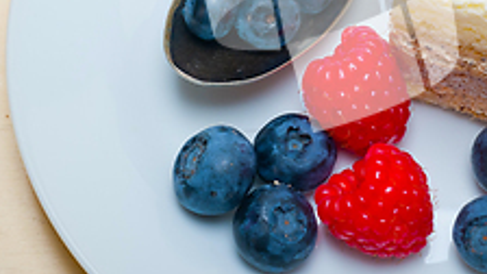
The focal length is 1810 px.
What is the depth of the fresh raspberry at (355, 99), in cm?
37.7
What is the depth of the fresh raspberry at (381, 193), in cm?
36.6
